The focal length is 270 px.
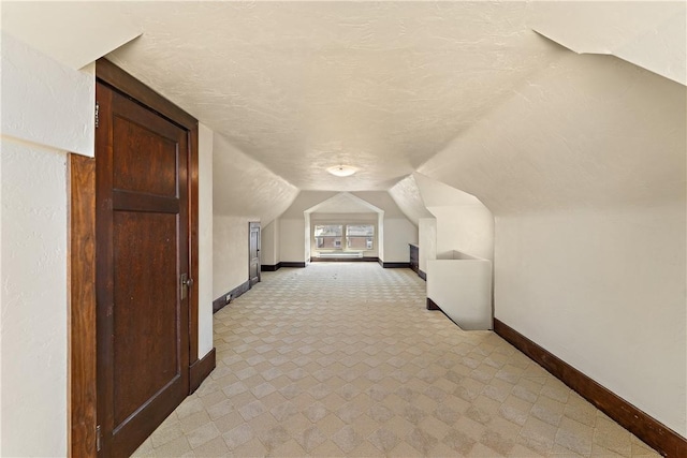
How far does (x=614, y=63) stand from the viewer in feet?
3.84

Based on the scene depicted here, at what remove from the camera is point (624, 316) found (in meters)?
1.77

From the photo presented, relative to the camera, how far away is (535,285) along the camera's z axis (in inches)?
104

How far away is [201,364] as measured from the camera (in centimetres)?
218

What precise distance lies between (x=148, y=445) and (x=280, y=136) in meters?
2.42

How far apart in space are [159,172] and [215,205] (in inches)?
91.8

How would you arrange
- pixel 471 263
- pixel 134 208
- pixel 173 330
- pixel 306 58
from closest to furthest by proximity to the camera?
1. pixel 306 58
2. pixel 134 208
3. pixel 173 330
4. pixel 471 263

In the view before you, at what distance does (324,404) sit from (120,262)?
5.35 feet

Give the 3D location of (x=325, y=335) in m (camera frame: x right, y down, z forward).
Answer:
(-0.21, 1.29, 3.22)

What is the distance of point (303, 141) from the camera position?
2631 millimetres

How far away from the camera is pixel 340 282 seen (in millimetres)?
6223

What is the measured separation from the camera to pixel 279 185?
16.1ft

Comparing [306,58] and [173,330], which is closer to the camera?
[306,58]

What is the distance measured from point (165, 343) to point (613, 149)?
9.90ft

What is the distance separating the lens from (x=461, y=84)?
1531 mm

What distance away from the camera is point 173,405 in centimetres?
186

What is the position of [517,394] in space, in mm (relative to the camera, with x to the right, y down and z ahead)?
(1357, 1286, 2064)

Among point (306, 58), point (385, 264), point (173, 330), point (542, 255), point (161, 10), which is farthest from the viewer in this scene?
point (385, 264)

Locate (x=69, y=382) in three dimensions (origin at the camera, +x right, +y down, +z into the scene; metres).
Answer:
(-1.23, 0.69, 1.19)

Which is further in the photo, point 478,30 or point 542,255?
point 542,255

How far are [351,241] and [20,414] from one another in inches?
366

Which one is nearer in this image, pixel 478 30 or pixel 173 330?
pixel 478 30

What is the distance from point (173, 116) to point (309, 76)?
106 cm
